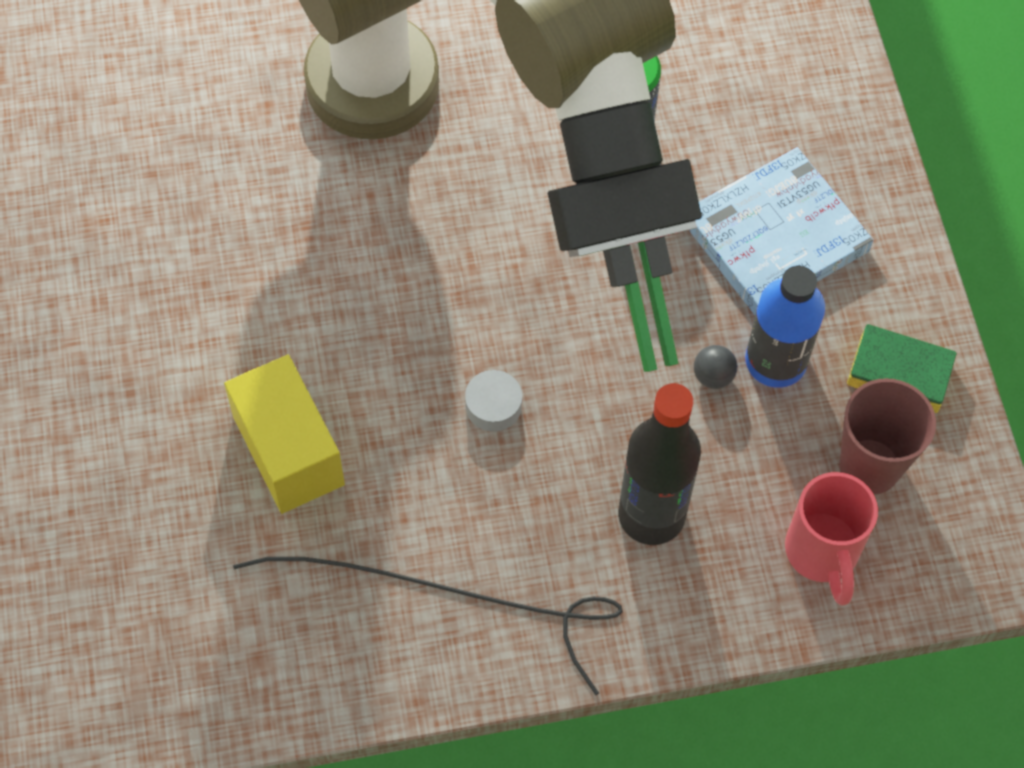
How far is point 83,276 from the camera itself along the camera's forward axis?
6.008 feet

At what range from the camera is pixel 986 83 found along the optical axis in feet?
9.11

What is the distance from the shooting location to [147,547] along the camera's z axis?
1.72 m

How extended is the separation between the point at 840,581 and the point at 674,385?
0.27 metres

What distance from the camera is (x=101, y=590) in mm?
1697

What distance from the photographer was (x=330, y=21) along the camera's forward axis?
1.74m

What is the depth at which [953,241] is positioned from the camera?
8.738ft

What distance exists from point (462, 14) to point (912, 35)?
3.464 ft

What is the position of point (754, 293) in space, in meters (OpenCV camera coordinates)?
(0.222, -0.083, 1.806)

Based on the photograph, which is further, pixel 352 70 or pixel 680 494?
pixel 352 70

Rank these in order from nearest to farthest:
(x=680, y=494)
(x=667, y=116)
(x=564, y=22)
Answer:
(x=564, y=22)
(x=680, y=494)
(x=667, y=116)

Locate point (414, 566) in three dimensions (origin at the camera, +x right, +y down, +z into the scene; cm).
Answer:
(-8.5, 15.8, 171.0)

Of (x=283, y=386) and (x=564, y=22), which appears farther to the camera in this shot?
(x=283, y=386)

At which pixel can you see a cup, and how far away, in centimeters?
(885, 432), 174.6 centimeters

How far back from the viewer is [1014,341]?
8.523ft

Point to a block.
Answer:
[285,433]

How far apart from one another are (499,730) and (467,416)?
28.5cm

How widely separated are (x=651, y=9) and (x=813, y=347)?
1.230ft

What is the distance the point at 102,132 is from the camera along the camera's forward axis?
1901 millimetres
